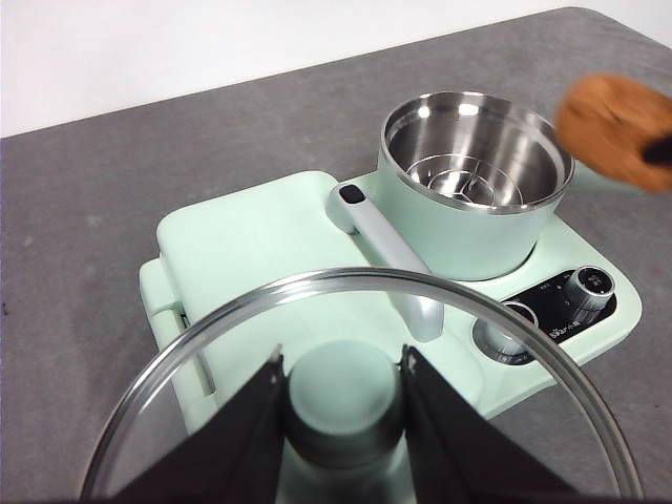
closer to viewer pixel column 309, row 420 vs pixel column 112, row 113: pixel column 309, row 420
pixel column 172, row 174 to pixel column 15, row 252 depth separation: 9 cm
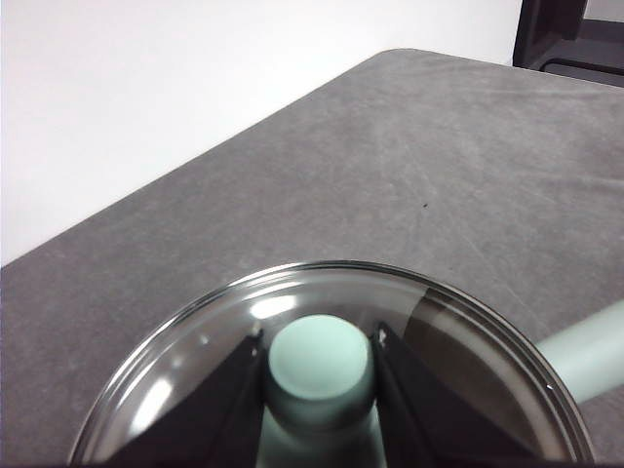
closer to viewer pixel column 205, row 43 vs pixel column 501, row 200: pixel column 501, row 200
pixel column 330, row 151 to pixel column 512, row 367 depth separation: 38 cm
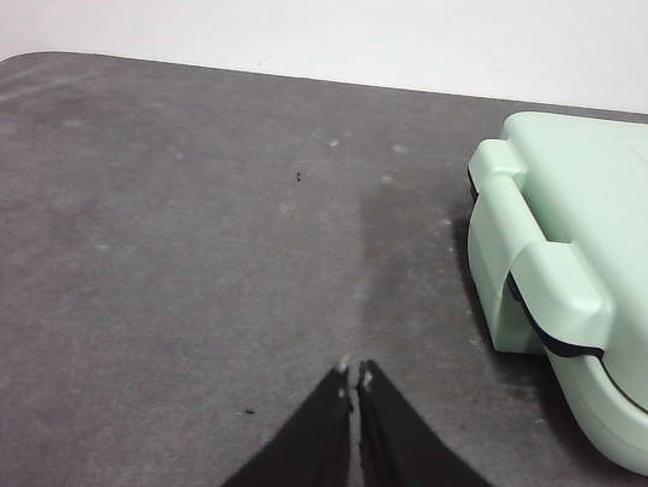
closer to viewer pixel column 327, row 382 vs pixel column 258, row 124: pixel column 327, row 382
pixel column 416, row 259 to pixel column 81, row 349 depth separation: 9 cm
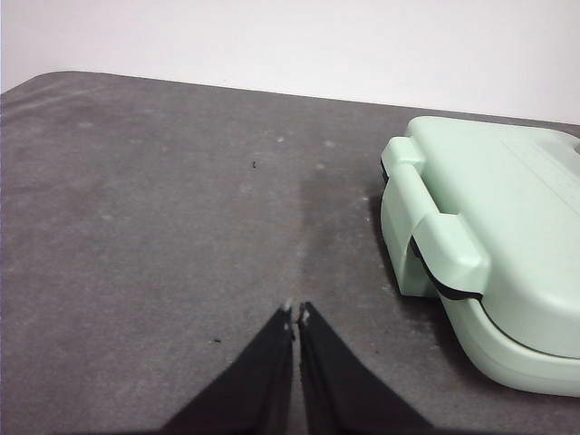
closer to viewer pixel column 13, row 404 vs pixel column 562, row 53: pixel column 13, row 404
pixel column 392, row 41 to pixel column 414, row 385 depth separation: 41 cm
